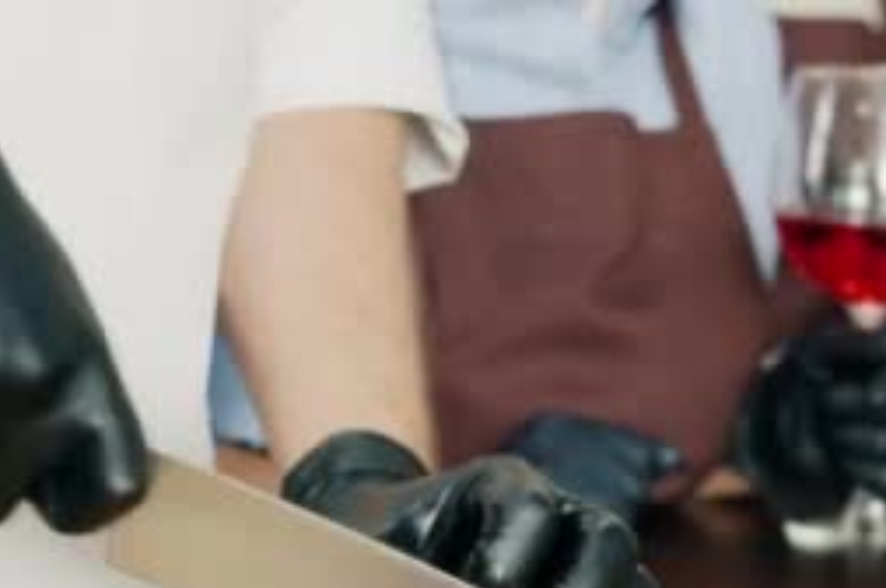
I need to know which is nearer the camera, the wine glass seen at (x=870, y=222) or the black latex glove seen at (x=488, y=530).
The black latex glove.
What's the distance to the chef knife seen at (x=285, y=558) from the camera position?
1.39 m.
